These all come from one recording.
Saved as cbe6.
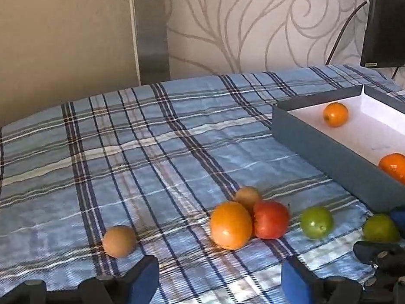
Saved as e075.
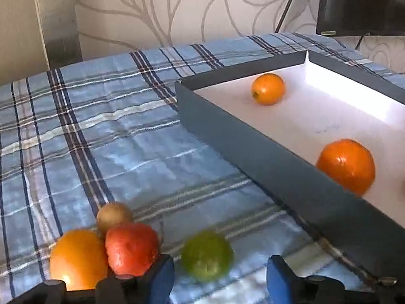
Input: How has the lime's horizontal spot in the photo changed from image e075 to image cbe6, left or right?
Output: right
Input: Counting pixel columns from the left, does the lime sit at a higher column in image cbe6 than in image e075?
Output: yes
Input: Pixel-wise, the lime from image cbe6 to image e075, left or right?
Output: left
